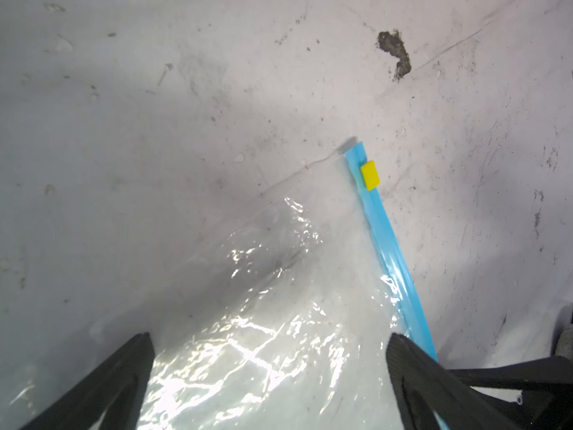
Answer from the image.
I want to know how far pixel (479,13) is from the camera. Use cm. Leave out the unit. 19.4
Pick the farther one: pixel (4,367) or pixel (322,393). pixel (322,393)
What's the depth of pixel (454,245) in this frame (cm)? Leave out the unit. 19.7
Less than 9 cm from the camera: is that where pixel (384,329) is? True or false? false
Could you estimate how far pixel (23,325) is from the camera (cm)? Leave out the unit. 7.6
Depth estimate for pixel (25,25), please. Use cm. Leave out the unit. 7.1
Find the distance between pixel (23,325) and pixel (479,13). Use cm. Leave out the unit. 32.1
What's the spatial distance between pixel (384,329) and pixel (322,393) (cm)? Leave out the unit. 5.5
